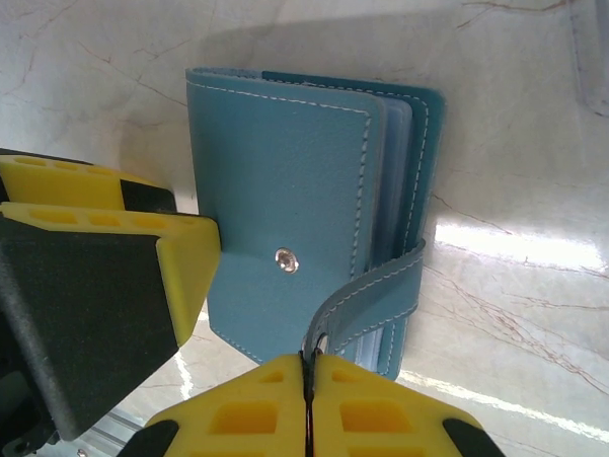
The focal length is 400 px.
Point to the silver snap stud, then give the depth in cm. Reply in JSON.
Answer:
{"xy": [285, 259], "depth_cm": 12.3}

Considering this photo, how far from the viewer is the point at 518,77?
0.099 meters

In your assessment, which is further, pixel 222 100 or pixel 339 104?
pixel 222 100

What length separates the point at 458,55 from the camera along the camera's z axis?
0.337ft

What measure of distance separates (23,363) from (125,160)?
0.324 ft

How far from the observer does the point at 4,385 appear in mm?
98

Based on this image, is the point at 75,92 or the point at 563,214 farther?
the point at 75,92

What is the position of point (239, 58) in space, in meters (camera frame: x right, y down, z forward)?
(-0.021, -0.055, 0.128)

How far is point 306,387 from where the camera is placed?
75 millimetres

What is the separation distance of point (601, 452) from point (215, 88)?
0.564ft

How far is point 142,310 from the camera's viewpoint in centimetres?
10.5

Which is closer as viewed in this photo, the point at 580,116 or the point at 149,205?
the point at 580,116

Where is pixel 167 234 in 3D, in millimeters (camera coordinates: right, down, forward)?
(-37, 2, 107)

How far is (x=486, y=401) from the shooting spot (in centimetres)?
14.4

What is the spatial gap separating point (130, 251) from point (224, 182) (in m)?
0.040

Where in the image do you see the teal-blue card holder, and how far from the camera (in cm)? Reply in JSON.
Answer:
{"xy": [288, 211], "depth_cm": 11.5}

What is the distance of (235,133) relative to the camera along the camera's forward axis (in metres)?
0.117

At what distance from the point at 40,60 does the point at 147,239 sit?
12.2 cm

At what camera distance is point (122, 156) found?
0.170 metres
